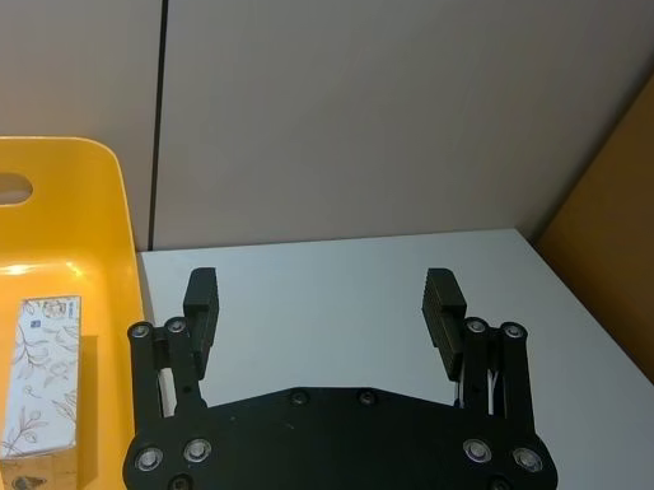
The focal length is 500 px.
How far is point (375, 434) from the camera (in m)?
0.11
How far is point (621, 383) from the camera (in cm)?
44.3
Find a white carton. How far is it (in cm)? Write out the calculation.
Location: (37, 446)
Edge pixels: (8, 392), (76, 393)
Apparent size = √((76 - 8)² + (393 - 392)²) = 68 px
Physical size ≈ 3.4 cm
Depth = focal length · physical size / apparent size = 500 · 3.4 / 68 = 25.0 cm
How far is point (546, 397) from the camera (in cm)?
41.5
